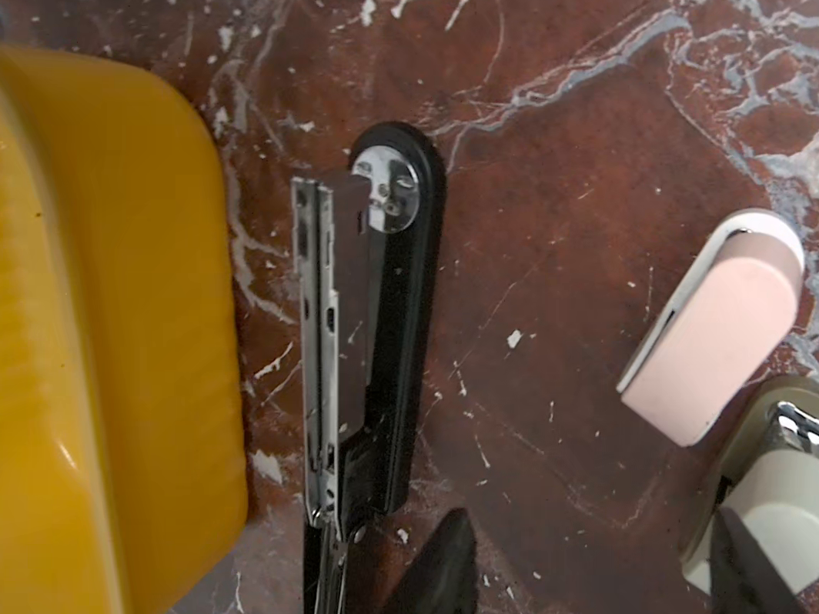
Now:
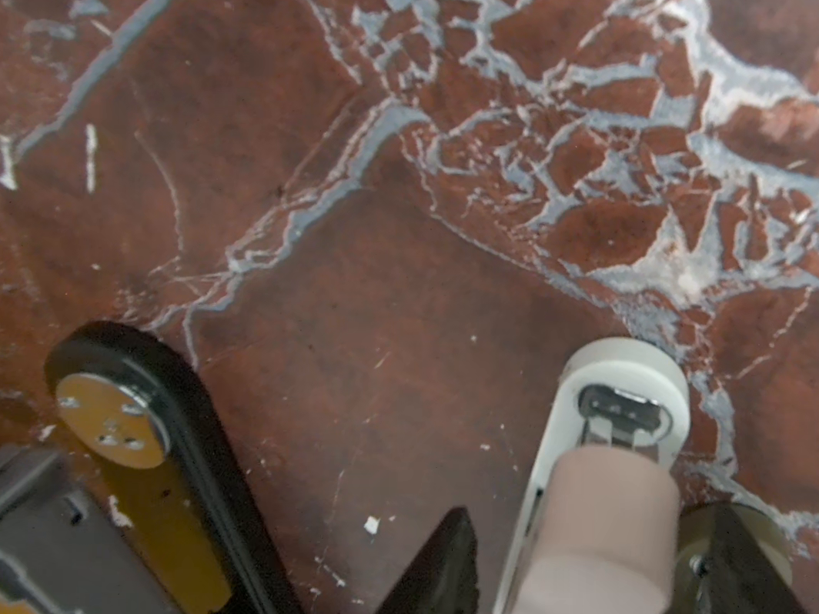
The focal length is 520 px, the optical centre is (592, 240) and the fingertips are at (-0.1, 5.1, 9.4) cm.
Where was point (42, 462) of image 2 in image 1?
[358, 182]
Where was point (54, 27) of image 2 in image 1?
out of view
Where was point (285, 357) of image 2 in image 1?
[516, 177]
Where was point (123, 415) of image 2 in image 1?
[397, 187]
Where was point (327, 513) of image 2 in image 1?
[483, 320]
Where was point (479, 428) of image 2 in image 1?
[633, 266]
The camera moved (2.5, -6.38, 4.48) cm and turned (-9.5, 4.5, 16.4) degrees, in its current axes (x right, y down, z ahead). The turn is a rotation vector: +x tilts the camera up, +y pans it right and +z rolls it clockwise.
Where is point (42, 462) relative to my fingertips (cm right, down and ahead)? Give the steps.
Same point in image 1: (358, 182)
Lens distortion: small
With the camera's turn undone = (358, 182) rotated by (9.5, -4.5, -16.4) degrees = (281, 169)
Shift in y = 169 - 462 = -293 px
Pixels from centre = 169 - 240 = -71 px
Depth = (focal length · move down - pixels from centre · move ahead) / shift = (520 · (-6.38) - (-71) · 4.48) / (-293) = (-3317.6 - (-318.08)) / (-293) = -2999.52 / (-293) = 10.2 cm
Right of the camera ≈ -10.8 cm
Down from the camera ≈ 4.1 cm
From the fingertips = (right, down, depth) - fingertips = (-10.8, 4.1, 10.2) - (-0.1, 5.1, 9.4) = (-10.7, -1.0, 0.8) cm
Between the fingers? no
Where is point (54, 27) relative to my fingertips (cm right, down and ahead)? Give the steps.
Same point in image 1: out of view, so can't triangulate
Depth ≈ 9.4 cm
Right of the camera ≈ -9.8 cm
Down from the camera ≈ -3.6 cm
From the fingertips = (right, down, depth) - fingertips = (-9.8, -3.6, 9.4) - (-0.1, 5.1, 9.4) = (-9.7, -8.7, 0.0) cm
Between the fingers? no
